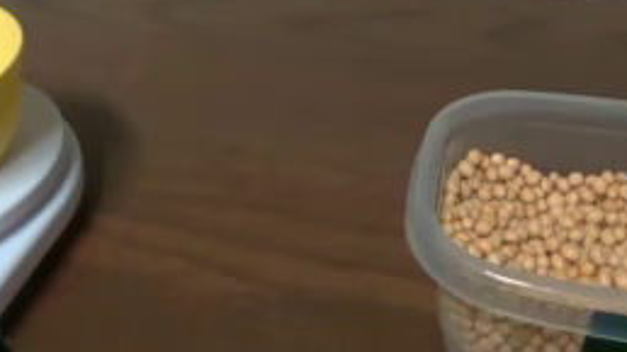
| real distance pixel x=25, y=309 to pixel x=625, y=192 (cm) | 24.7 |
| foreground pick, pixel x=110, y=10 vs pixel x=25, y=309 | pixel x=25, y=309 |
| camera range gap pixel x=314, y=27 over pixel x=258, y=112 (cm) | 8.3 |
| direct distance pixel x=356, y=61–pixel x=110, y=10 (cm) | 18.1 |
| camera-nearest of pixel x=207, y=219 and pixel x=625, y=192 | pixel x=625, y=192 |
